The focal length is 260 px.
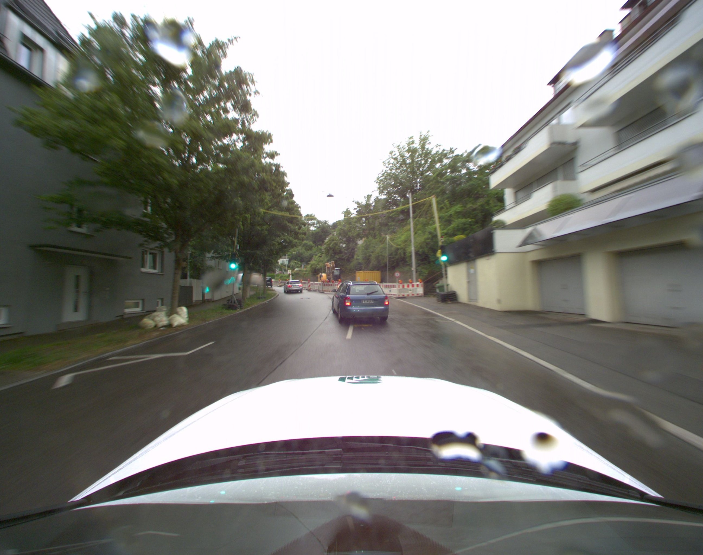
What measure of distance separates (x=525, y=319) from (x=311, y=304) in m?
11.2

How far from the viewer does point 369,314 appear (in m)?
8.09

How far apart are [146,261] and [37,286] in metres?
4.94

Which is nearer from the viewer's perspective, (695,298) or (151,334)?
(695,298)

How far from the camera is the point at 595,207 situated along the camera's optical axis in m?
7.54

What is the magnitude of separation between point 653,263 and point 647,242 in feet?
2.05

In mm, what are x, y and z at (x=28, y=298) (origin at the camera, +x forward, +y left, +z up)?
(8200, 10231, -694)

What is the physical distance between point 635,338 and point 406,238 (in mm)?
19876

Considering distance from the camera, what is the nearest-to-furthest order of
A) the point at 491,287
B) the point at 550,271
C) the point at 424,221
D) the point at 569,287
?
1. the point at 569,287
2. the point at 550,271
3. the point at 491,287
4. the point at 424,221

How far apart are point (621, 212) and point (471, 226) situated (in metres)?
16.4

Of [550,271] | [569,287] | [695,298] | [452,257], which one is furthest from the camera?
[452,257]

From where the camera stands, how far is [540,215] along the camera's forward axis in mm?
14242

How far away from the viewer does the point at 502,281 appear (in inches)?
425

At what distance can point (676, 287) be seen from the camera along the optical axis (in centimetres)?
624

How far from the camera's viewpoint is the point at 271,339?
6.91 metres

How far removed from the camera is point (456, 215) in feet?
75.7

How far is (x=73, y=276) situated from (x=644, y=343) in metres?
16.7

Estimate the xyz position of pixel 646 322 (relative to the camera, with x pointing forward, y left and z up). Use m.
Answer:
(6.83, -7.54, -1.19)

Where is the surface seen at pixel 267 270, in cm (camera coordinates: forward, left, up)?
(2534, 861, 56)

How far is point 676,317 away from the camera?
6220 millimetres

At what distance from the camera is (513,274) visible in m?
10.8

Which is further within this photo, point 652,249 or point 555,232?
point 555,232

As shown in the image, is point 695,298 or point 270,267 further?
point 270,267
